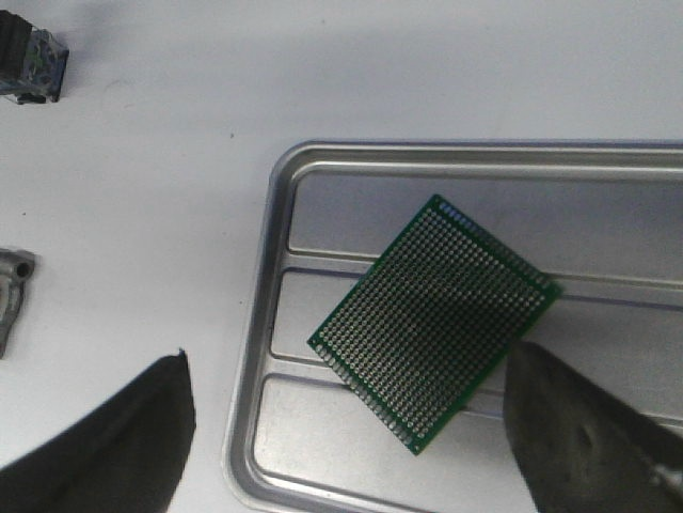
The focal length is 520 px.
Query: Which way, up or down in the image, would the silver-grey metal tray seen at (591, 214) have to slide to end up at the green perforated circuit board seen at (430, 320)?
Result: down
Query: Looking at this image, is the green perforated circuit board seen at (430, 320) placed to the right or the left of the silver-grey metal tray seen at (591, 214)?
Result: left
Query: Does the green perforated circuit board seen at (430, 320) measure less than 18 cm in width?
Result: yes
